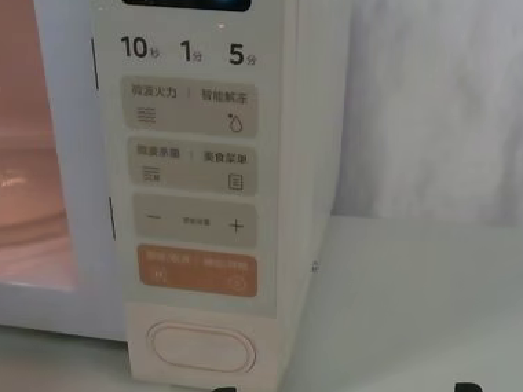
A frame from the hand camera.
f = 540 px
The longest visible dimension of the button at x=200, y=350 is 5.7 centimetres.
